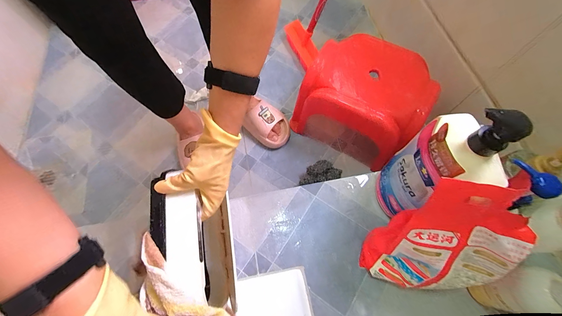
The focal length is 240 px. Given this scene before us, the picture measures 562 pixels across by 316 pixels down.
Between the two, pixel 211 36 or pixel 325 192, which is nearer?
pixel 211 36

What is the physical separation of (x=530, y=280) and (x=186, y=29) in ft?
4.289

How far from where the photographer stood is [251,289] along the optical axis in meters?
0.474

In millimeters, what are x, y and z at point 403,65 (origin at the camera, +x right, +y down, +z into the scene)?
(329, -248, 640)

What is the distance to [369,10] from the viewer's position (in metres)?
0.995

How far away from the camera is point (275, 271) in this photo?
48.4cm

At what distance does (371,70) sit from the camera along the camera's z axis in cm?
62.5

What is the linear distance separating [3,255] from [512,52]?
85.6cm

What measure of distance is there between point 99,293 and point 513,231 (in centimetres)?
48.6

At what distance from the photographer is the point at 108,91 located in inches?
35.21

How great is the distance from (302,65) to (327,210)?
601 millimetres

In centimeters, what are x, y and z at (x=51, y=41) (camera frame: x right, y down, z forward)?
(-96.0, -48.8, 99.6)

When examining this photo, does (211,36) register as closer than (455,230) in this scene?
Yes

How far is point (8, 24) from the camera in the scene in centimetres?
82.6

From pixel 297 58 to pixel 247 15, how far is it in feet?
2.325

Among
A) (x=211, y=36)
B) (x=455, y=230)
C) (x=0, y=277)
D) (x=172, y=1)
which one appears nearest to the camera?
(x=0, y=277)

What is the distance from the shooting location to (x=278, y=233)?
0.516 meters

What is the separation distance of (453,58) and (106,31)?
2.711 feet

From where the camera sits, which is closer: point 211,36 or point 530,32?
point 211,36

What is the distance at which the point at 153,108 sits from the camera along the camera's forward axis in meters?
0.622

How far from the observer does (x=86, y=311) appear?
0.662ft

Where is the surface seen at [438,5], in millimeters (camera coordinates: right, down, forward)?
(451, -437, 684)

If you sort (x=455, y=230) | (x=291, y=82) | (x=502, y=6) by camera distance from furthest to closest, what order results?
1. (x=291, y=82)
2. (x=502, y=6)
3. (x=455, y=230)
